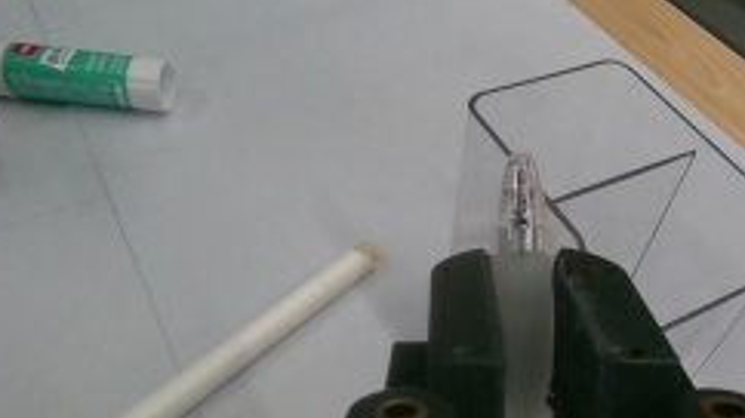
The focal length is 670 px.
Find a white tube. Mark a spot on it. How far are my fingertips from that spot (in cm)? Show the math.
Where the fingertips would meet: at (515, 320), depth: about 11.2 cm
White tube: at (32, 72), depth: about 30.3 cm
Forward = object depth - fingertip depth = 30.3 - 11.2 = 19.1 cm
Right of the fingertips: about -20.5 cm
Down from the fingertips: about -9.9 cm
Straight-line distance = sqrt(forward^2 + right^2 + down^2) = sqrt(19.1^2 + (-20.5)^2 + (-9.9)^2) = 29.7 cm
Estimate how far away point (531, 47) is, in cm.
39.4
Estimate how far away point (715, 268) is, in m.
0.214
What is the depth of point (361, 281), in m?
0.277
